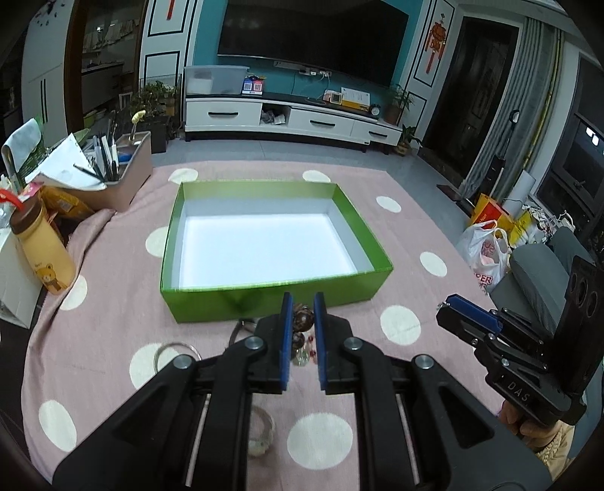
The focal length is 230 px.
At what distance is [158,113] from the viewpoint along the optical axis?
140.8 centimetres

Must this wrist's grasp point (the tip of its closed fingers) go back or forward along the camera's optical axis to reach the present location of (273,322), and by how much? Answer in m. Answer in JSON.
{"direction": "back", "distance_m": 0.034}

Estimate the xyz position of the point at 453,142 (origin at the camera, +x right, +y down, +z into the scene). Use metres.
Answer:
(1.966, -1.249, 2.341)

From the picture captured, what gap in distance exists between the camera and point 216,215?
389mm

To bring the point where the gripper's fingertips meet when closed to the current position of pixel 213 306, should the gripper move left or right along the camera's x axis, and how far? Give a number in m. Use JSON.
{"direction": "left", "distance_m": 0.095}

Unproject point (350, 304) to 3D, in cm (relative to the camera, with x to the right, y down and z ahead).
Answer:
(7.0, 9.3, 31.8)

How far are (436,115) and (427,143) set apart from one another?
431 mm

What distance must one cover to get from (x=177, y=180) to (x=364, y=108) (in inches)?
86.42

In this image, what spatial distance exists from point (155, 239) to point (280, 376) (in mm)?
349

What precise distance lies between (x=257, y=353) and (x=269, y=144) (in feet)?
6.37

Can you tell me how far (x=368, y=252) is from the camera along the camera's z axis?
13.17 inches

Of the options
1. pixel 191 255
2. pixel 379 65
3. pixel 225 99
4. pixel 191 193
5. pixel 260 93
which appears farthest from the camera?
pixel 379 65

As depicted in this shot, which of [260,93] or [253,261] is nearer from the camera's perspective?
[253,261]

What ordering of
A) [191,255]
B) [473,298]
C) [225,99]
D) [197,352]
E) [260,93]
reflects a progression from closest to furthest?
[197,352] → [191,255] → [473,298] → [225,99] → [260,93]

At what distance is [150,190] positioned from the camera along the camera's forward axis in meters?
0.41

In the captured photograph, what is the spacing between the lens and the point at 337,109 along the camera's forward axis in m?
1.77

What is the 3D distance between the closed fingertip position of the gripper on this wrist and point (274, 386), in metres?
0.07

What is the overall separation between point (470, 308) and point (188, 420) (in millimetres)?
203

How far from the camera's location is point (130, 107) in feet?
4.03

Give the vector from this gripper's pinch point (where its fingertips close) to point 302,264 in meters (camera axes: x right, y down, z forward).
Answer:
(0.001, 0.003, 0.224)

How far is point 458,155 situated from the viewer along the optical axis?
7.542 ft

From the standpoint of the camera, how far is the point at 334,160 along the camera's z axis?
1827 millimetres

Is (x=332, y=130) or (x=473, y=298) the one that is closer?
(x=473, y=298)

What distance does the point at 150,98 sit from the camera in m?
1.27

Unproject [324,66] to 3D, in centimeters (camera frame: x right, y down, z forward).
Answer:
(20.5, -155.3, 165.2)

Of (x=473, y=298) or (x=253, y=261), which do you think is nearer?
(x=253, y=261)

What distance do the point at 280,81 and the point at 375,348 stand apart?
2.21 meters
